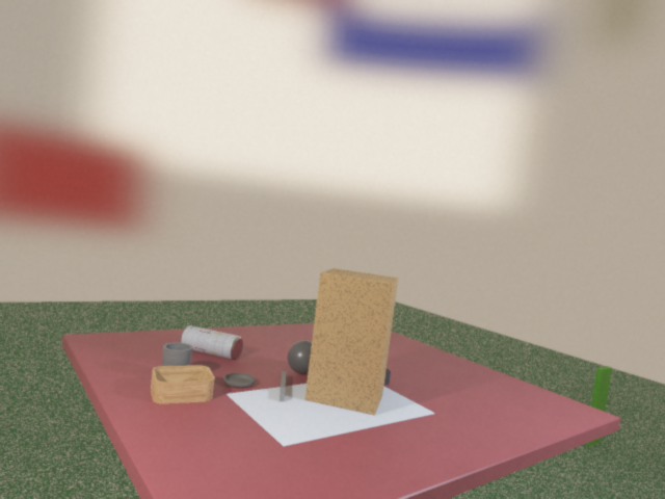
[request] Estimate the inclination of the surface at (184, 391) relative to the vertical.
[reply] Approx. 0 deg.
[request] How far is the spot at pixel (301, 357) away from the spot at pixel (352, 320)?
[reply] Approx. 19.7 cm.
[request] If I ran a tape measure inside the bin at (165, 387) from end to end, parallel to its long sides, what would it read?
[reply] Approx. 9.4 cm.
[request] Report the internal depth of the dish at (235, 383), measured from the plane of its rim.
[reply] Approx. 0.9 cm.
